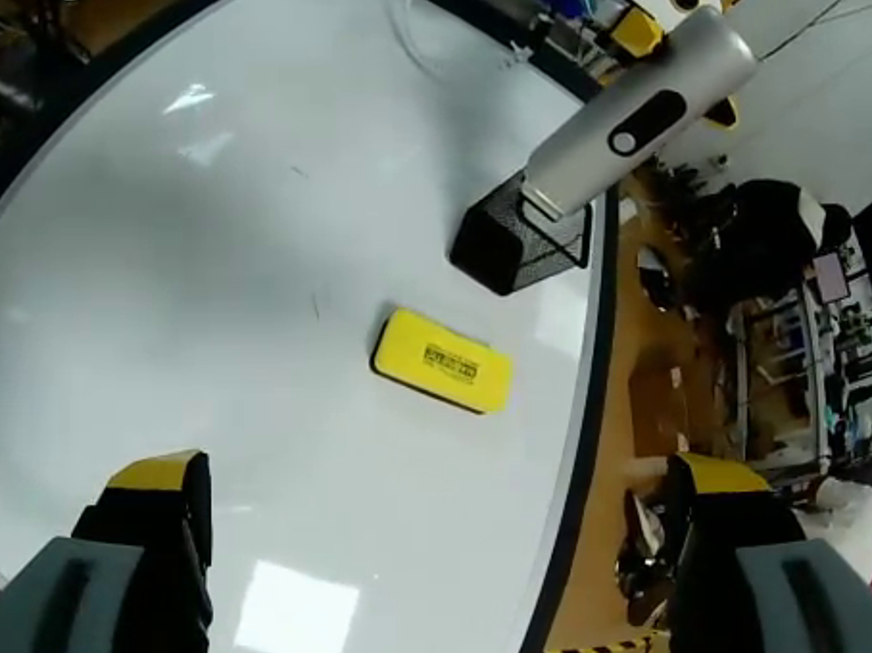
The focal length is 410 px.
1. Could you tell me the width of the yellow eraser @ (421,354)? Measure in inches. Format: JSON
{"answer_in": 1.9}
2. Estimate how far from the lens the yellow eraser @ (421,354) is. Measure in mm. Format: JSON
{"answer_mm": 297}
